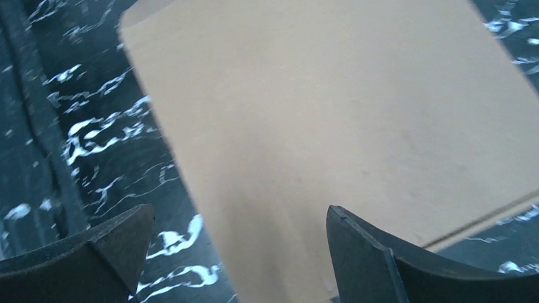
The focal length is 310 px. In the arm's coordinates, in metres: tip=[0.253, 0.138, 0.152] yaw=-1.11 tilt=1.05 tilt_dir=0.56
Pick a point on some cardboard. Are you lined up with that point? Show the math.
Cardboard: pixel (359, 105)
Spot straight below the gripper: (258, 217)
Error right in the picture ≈ 0.074 m
Error up in the picture ≈ 0.078 m
Picture right, in the arm's axes = (cos(yaw), sin(yaw)) = (cos(-1.11), sin(-1.11)) = (0.445, -0.896)
Picture up, in the arm's axes = (-sin(yaw), cos(yaw)) = (0.896, 0.445)
Move = error right × picture right + error up × picture up = 0.074 × (0.445, -0.896) + 0.078 × (0.896, 0.445) = (0.103, -0.032) m
Target = tip + move = (0.253, 0.138) + (0.103, -0.032) = (0.356, 0.106) m
Length of the move = √(0.103² + (-0.032)²) = 0.108 m
Lined up (within 0.02 m)? 0.108 ≥ 0.02, so no
